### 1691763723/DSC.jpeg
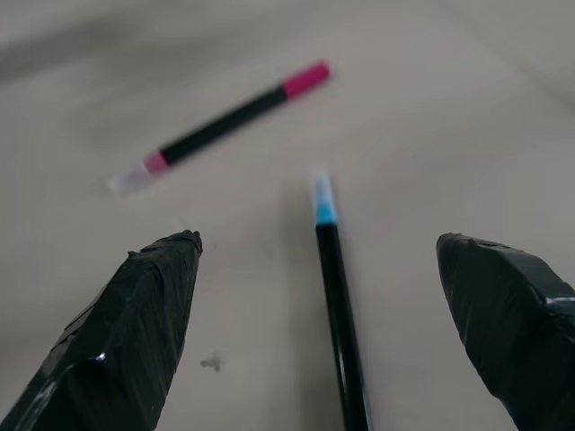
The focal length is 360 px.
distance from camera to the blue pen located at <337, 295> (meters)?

0.141 meters.

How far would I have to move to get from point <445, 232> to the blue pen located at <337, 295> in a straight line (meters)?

0.050 meters.

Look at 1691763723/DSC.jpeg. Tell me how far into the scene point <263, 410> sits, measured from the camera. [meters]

0.124 meters.

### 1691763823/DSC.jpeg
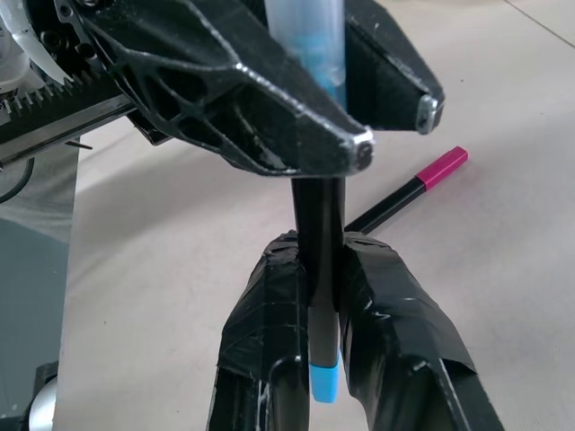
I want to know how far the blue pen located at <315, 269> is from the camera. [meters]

0.080 meters.

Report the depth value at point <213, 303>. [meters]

0.208 meters.

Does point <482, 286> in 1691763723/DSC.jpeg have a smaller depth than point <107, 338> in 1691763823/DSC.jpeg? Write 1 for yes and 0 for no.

1

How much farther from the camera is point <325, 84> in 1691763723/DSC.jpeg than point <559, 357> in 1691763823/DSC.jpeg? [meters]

0.077 meters.

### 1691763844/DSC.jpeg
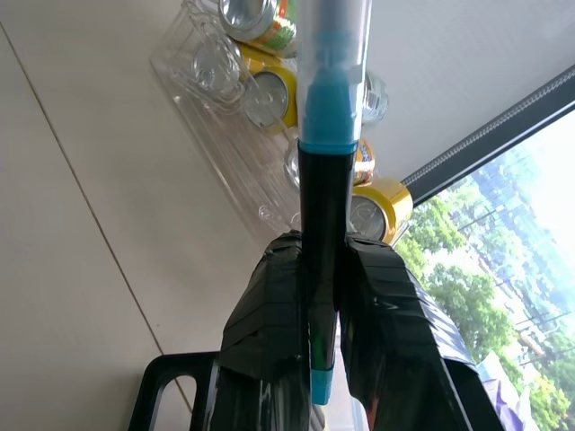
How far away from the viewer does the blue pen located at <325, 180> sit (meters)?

0.072 meters.

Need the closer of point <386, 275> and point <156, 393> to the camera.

Point <386, 275>.

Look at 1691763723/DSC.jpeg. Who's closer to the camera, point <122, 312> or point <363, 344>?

Point <122, 312>.

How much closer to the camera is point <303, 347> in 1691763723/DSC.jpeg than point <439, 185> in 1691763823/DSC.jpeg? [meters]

0.064 meters.

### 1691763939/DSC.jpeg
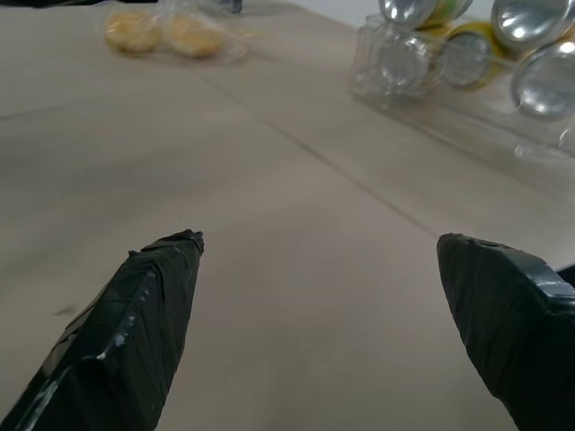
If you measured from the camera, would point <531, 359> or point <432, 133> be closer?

Point <531, 359>.

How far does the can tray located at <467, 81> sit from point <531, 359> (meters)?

0.320 meters.

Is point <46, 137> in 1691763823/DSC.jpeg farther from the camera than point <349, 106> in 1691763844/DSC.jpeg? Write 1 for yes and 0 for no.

1

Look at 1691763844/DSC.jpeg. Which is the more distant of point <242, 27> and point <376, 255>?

Point <242, 27>.

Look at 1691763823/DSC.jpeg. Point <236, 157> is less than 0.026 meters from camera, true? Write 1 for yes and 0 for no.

0

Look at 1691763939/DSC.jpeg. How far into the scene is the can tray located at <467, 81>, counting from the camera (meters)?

0.319 meters.

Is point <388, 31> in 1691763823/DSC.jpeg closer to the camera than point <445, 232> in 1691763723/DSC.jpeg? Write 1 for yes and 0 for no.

1

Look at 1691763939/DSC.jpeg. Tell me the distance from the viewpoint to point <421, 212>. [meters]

0.245 meters.

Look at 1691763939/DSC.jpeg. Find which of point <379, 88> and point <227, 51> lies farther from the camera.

Point <227, 51>.

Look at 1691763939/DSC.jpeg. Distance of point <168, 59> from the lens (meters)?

0.422 meters.

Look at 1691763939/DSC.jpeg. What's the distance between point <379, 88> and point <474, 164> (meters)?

0.136 meters.

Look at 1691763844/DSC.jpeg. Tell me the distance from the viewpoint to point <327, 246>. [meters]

0.080 meters.

